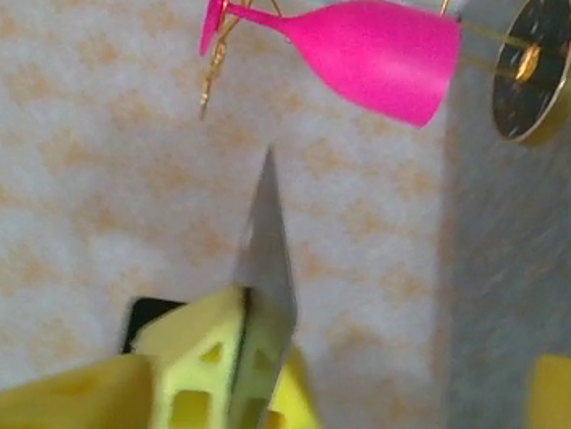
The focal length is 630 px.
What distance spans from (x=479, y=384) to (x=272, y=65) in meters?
0.484

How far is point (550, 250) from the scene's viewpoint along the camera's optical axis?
0.510 metres

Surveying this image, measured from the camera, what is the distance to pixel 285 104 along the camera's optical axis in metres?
0.835

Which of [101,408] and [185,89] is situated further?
[185,89]

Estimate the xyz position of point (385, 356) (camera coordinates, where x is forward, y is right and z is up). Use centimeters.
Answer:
(75.9, 11.9, -16.7)

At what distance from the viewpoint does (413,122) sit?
0.444 m

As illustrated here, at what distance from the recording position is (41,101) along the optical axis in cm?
77.4

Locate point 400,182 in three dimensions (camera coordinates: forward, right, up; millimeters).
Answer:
(832, 153, 44)

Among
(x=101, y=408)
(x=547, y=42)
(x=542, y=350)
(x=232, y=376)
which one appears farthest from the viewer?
(x=547, y=42)

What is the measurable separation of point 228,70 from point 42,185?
26.9cm

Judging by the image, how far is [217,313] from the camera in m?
0.169

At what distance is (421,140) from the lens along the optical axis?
0.858 metres

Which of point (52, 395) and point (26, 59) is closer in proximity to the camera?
point (52, 395)

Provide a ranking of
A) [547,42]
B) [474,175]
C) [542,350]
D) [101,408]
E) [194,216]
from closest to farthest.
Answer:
[101,408], [542,350], [547,42], [474,175], [194,216]

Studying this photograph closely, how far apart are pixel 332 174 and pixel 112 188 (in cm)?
26.9

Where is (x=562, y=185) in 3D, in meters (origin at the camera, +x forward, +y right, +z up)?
(0.510, 0.231, 0.024)

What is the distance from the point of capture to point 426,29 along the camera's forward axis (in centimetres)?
41.5

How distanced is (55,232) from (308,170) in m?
0.304

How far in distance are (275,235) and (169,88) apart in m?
0.684

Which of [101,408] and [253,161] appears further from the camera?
[253,161]

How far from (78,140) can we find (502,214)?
493 mm

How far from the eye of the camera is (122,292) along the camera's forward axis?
0.726m

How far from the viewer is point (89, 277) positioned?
72.5 centimetres
